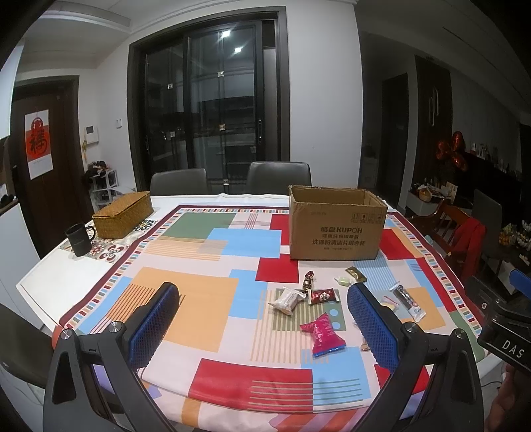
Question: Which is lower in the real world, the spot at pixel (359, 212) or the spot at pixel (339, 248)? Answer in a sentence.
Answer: The one that's lower is the spot at pixel (339, 248).

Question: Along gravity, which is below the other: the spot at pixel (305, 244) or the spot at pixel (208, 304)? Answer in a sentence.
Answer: Of the spot at pixel (305, 244) and the spot at pixel (208, 304), the spot at pixel (208, 304) is lower.

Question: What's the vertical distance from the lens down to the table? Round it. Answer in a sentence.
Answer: The camera is 31cm above the table.

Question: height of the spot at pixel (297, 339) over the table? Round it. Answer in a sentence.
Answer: Measured up from the table, the spot at pixel (297, 339) is at 0cm.

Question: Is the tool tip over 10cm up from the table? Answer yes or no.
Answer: yes

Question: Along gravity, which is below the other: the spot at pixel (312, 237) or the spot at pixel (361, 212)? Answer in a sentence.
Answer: The one that's lower is the spot at pixel (312, 237).

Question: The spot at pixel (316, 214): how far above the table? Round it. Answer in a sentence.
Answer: Measured up from the table, the spot at pixel (316, 214) is at 13cm.

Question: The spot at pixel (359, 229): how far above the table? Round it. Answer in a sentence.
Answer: Relative to the table, the height of the spot at pixel (359, 229) is 9cm.

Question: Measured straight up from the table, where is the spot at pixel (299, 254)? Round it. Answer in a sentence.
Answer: Relative to the table, the height of the spot at pixel (299, 254) is 2cm.

